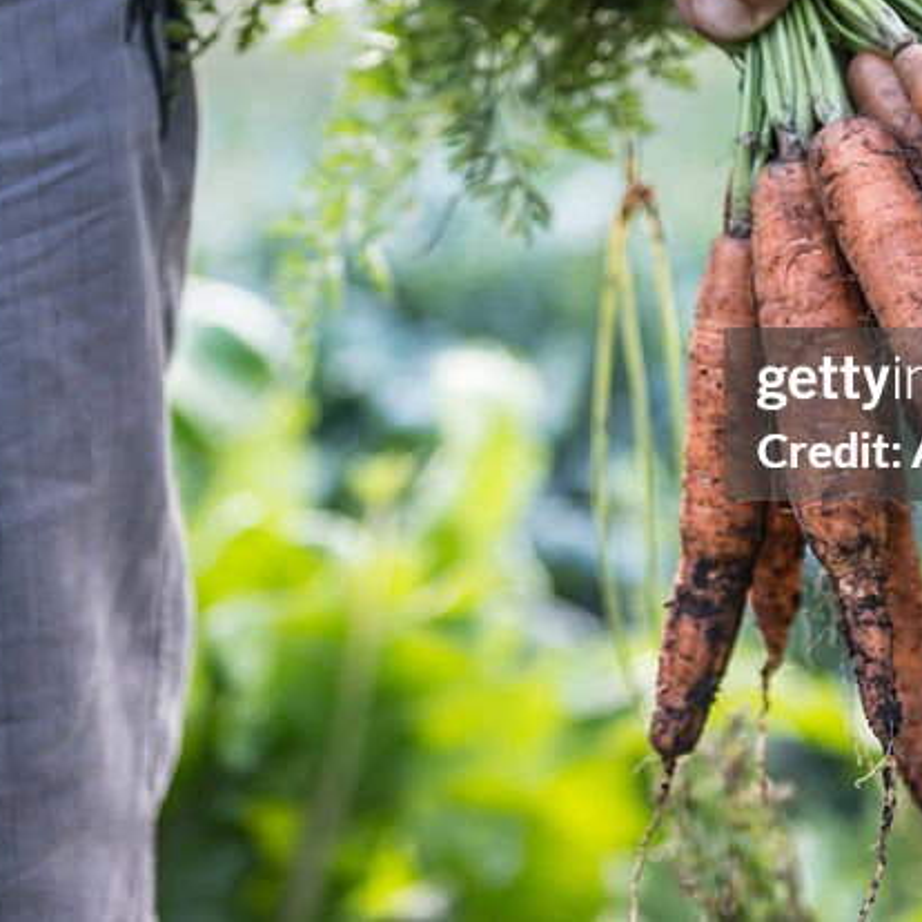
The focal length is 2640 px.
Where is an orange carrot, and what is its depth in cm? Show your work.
Location: (856, 520)
Edges: (778, 163), (887, 747)
Size in the image = sqrt((887 - 778)**2 + (747 - 163)**2) = 594 px
Real size ~ 17.9 cm
Depth = focal length * real size / size in the image = 2640 * 17.9 / 594 = 79.6 cm
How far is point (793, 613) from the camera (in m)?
0.879
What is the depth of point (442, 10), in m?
0.923
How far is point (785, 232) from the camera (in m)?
0.801
